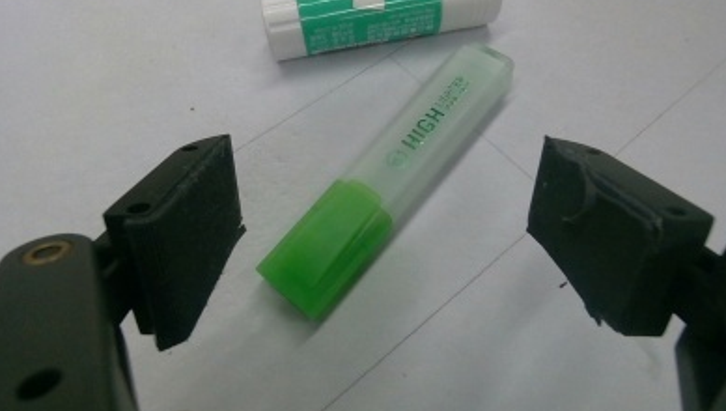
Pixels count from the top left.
<question>Tell me the distance from the camera to the point at (198, 127).
a: 24.5 centimeters
b: 16.1 centimeters</question>
<answer>b</answer>
<question>What's the depth to the point at (247, 370)?
a: 7.5 centimeters
b: 12.2 centimeters</question>
<answer>b</answer>
<question>Checking: how far is the point at (301, 301) from the point at (570, 382)?
a: 15.0 centimeters
b: 8.0 centimeters</question>
<answer>b</answer>
<question>Tell me the distance from the viewpoint to the point at (719, 200).
a: 21.8 centimeters
b: 13.7 centimeters</question>
<answer>b</answer>
